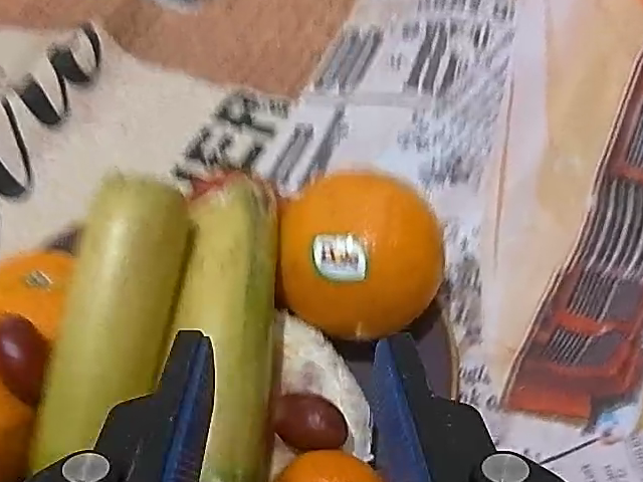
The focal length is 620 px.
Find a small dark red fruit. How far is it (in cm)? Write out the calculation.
Pixel: (308, 423)
Opposite edges: (273, 421), (345, 421)
Size in the image = 345 - 273 = 72 px
Actual size ~ 2.3 cm
Distance from the camera = focal length * actual size / size in the image = 620 * 2.3 / 72 = 19.8 cm
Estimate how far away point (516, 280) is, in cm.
25.0
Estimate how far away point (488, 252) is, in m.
0.26
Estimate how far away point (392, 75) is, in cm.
34.9
